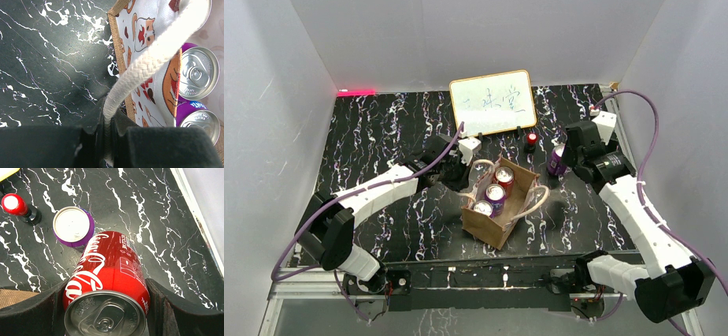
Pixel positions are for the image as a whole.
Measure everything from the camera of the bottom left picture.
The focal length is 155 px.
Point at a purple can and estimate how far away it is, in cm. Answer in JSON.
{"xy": [72, 226], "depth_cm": 23.0}
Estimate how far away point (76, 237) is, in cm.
23.0
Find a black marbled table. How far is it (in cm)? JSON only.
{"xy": [156, 218], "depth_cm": 35.5}
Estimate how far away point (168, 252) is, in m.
0.356
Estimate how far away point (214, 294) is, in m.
0.363
